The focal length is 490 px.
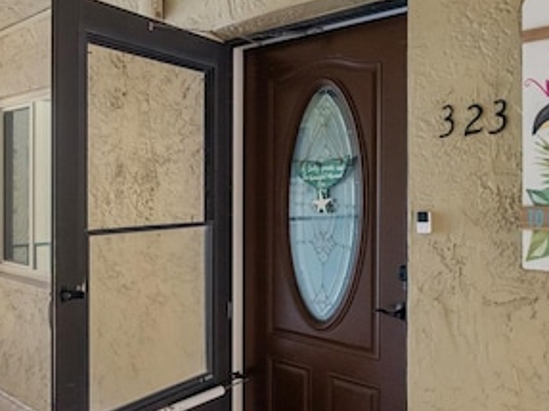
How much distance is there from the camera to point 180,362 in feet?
7.37

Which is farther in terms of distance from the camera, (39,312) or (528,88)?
(39,312)

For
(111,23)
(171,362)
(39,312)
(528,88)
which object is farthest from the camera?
(39,312)

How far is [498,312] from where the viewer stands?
1467mm

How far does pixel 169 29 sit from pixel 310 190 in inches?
35.7

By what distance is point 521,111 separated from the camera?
140 centimetres

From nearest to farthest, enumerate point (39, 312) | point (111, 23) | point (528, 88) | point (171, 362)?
point (528, 88) < point (111, 23) < point (171, 362) < point (39, 312)

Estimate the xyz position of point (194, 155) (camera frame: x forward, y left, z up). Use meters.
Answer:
(2.26, 0.37, 0.23)

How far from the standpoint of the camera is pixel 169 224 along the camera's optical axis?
7.17 feet

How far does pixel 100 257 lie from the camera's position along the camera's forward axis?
6.71ft

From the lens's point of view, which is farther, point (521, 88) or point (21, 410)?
point (21, 410)

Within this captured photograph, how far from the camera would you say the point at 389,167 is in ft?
6.38

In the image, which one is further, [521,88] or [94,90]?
[94,90]

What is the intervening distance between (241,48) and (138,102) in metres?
0.55

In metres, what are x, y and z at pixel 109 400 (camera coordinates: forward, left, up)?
(1.94, 0.65, -0.76)

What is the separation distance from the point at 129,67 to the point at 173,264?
93 cm

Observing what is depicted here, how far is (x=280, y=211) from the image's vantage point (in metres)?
2.32

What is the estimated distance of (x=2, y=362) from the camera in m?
3.50

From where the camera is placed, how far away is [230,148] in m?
2.28

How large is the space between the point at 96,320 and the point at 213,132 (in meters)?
0.94

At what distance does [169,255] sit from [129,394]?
61 cm

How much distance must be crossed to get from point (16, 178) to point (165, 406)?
2394 mm

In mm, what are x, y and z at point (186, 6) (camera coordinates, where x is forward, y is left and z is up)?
(2263, 410, 924)
